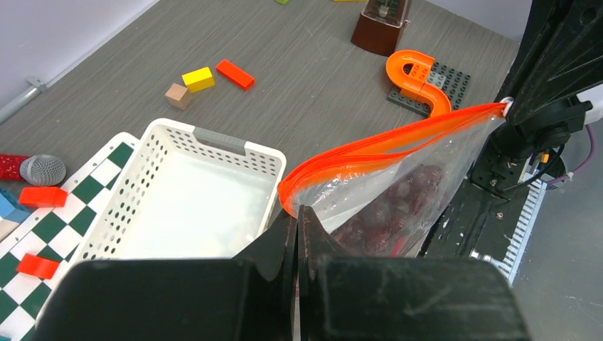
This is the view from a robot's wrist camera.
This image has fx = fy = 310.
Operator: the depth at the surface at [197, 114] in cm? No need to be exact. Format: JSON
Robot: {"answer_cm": 55}
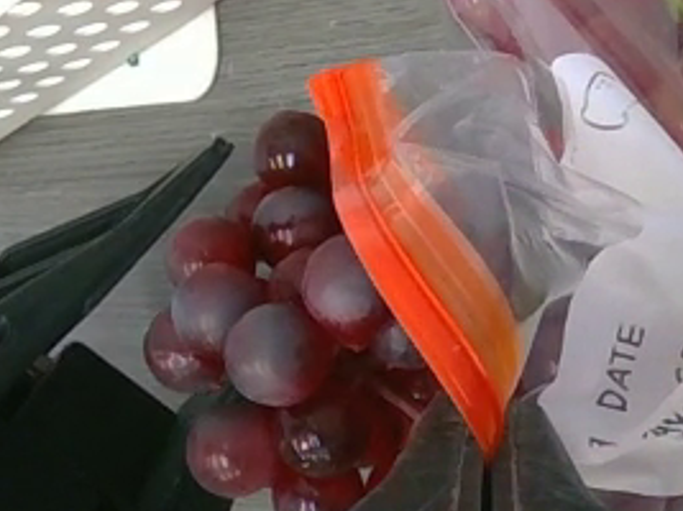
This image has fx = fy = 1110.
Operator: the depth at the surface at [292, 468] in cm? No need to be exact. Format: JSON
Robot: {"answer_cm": 24}
